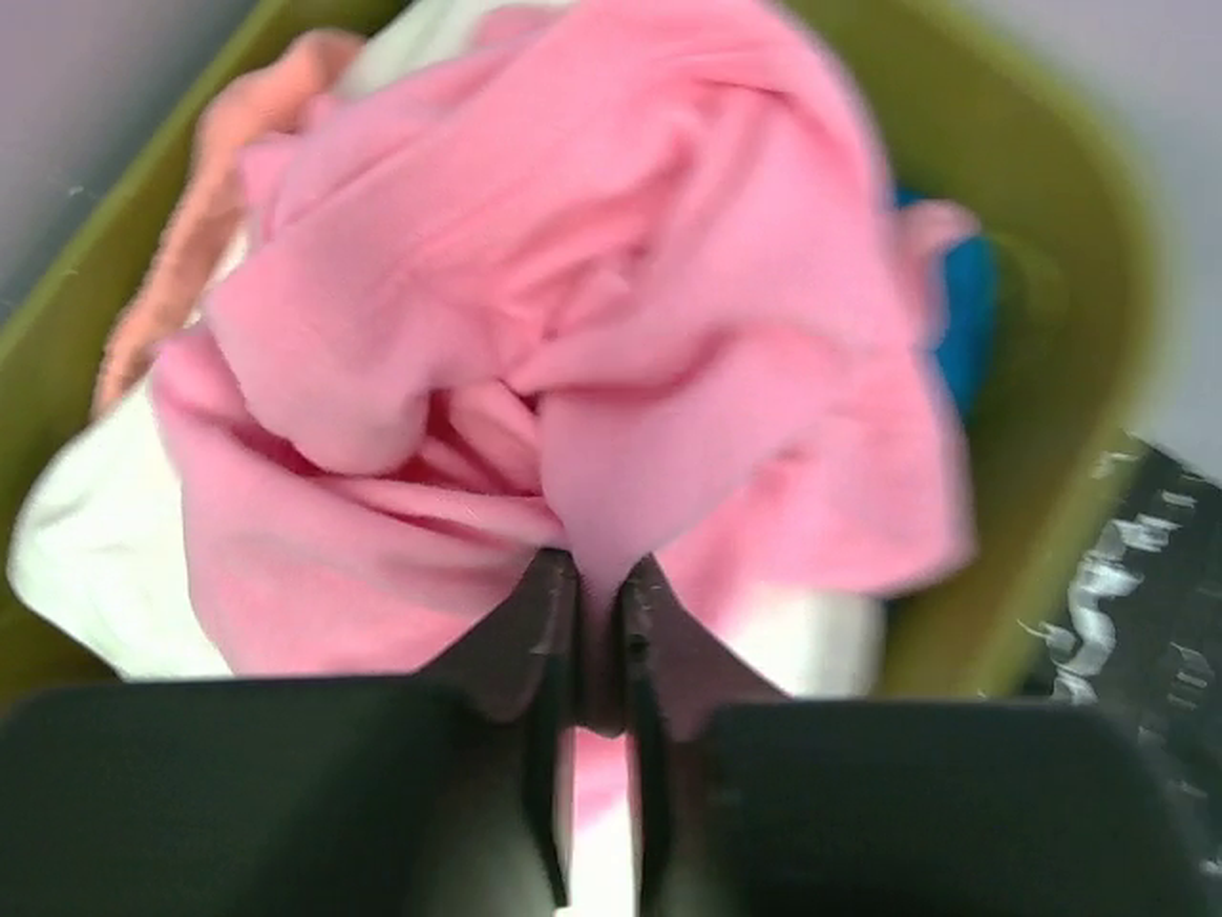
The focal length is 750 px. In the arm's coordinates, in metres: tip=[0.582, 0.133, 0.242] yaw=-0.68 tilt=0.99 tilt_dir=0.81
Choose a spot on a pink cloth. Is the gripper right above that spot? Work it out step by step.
Pink cloth: pixel (604, 314)
Going straight down, the gripper lands at: (604, 562)
Gap right in the picture ≈ -0.002 m
Gap up in the picture ≈ 0.047 m
Picture right, in the arm's axes = (cos(yaw), sin(yaw)) = (cos(-0.68), sin(-0.68)) = (0.778, -0.629)
Picture up, in the arm's axes = (-sin(yaw), cos(yaw)) = (0.629, 0.778)
Move = gap right × picture right + gap up × picture up = -0.002 × (0.778, -0.629) + 0.047 × (0.629, 0.778) = (0.028, 0.038) m
Goal = tip + move = (0.582, 0.133) + (0.028, 0.038) = (0.610, 0.171) m
Distance to move = √(0.028² + 0.038²) = 0.047 m
Lined up (within 0.02 m)? 0.047 ≥ 0.02, so no
